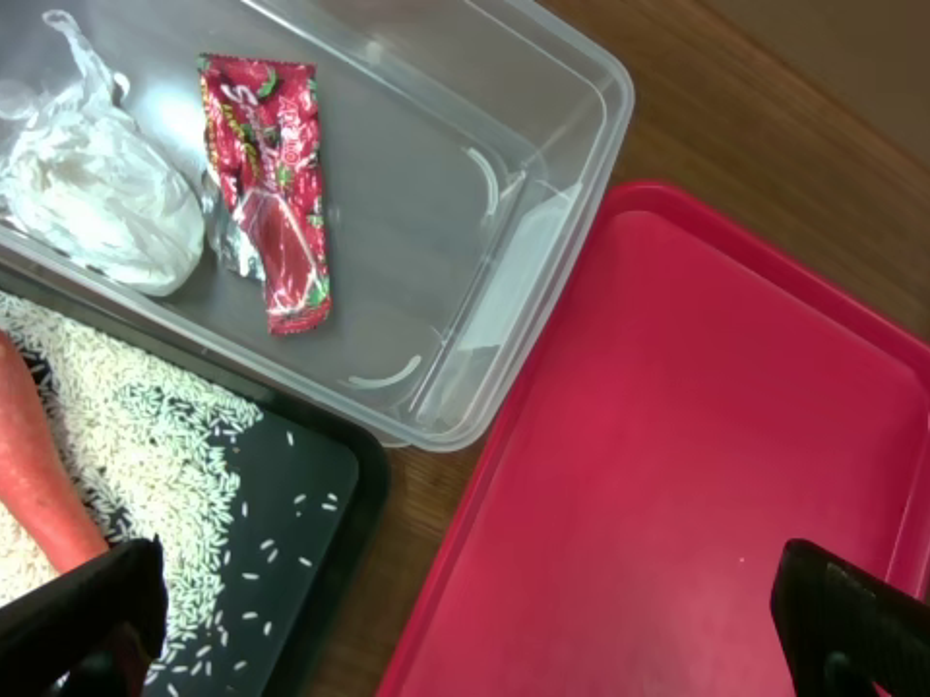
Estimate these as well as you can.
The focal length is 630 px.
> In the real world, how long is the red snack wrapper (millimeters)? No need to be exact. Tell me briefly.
Looks like 136 mm.
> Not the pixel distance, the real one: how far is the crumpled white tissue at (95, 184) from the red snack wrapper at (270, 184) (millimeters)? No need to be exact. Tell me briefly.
Roughly 76 mm.
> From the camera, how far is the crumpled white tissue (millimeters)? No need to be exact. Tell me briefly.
Somewhere near 260 mm.
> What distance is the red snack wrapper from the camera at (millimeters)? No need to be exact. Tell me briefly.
The depth is 308 mm.
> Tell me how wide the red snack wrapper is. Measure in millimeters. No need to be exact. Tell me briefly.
Somewhere near 48 mm.
